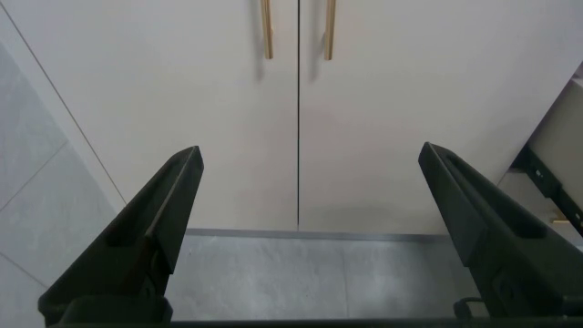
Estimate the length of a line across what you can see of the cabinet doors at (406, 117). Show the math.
Physical span ≈ 39.6 cm
Endpoints: (301, 117), (542, 117)
Apparent span = 542 − 301 = 241 px
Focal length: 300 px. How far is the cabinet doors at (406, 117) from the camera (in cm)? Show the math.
Depth = focal length × physical span ÷ apparent span = 300 × 39.6 ÷ 241 = 49.3 cm
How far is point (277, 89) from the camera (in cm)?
46.0
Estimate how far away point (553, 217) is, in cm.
63.3
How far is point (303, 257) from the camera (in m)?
0.832
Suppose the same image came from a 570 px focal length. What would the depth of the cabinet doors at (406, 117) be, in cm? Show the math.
Depth = focal length × physical span ÷ apparent span = 570 × 39.6 ÷ 241 = 93.7 cm
